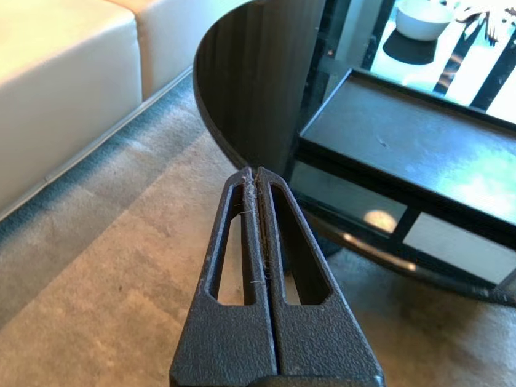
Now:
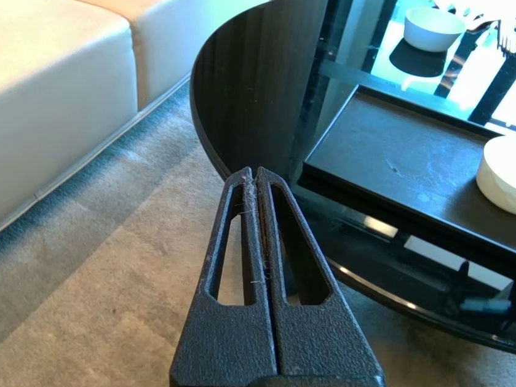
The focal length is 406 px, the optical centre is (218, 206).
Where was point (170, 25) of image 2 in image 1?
[173, 18]
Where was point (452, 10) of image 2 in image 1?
[443, 3]
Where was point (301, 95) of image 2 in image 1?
[297, 79]
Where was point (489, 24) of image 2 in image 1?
[478, 15]
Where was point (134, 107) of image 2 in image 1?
[139, 97]
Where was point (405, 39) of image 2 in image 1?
[397, 28]
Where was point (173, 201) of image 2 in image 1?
[176, 187]
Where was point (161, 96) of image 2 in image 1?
[163, 88]
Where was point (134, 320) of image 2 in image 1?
[139, 296]
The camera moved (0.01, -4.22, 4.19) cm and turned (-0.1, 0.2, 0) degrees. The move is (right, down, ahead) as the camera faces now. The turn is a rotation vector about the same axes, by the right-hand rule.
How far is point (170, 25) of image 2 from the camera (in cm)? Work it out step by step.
In image 1: (173, 18)
Lens distortion: small
Without the rotation = (173, 18) rotated by (0.1, -0.2, 0) degrees = (172, 17)
Disparity in y = 17 − 25 = -8 px, too small to triangulate
Estimated depth ≈ 108.1 cm
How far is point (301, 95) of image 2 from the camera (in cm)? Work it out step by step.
In image 1: (297, 79)
Lens distortion: small
Without the rotation = (297, 79) rotated by (0.1, -0.2, 0) degrees = (296, 78)
Disparity in y = 78 − 95 = -17 px
Pixels from centre = 78 − 206 = -128 px
Depth = (focal length × move down − pixels from centre × move ahead) ÷ disparity = (406 × (-4.22) − (-128) × 4.19) ÷ (-17) = (-1713.32 − (-536.32)) ÷ (-17) = -1177 ÷ (-17) = 69.2 cm
